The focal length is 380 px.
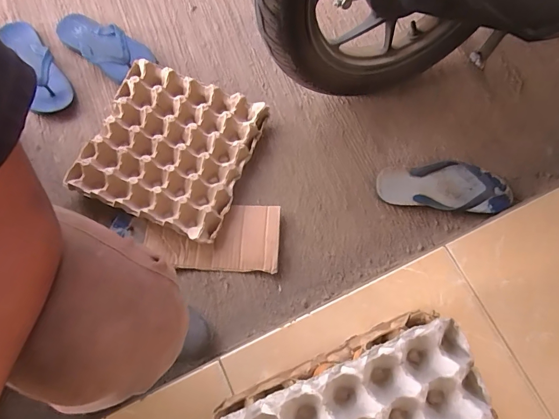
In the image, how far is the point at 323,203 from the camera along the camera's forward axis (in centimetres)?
76.3

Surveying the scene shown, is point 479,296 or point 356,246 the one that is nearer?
point 479,296

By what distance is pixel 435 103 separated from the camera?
2.745 feet

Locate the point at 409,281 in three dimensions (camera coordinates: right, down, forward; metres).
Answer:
(0.208, 0.116, 0.605)

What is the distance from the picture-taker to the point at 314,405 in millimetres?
422

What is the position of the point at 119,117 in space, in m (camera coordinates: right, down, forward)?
(-0.321, -0.183, 0.757)

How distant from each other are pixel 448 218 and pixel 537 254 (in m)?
0.165

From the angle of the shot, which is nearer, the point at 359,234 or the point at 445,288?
the point at 445,288

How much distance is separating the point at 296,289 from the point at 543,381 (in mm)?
404

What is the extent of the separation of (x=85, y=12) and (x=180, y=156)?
456mm

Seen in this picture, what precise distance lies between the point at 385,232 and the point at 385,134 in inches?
8.44

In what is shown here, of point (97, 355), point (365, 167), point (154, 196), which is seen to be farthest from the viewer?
point (365, 167)

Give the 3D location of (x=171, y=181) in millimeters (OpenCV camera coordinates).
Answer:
(-209, -53, 730)

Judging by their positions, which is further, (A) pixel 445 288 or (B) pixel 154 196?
(B) pixel 154 196

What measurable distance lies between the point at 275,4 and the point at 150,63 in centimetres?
34.4

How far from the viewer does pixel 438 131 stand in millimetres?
806

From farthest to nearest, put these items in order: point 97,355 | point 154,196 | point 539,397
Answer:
point 154,196, point 539,397, point 97,355

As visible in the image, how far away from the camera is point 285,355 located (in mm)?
571

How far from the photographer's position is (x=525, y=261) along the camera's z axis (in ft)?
2.036

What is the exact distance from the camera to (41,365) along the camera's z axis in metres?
0.228

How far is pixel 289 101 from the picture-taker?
830 millimetres

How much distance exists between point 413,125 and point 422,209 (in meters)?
0.189

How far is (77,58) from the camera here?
847 millimetres
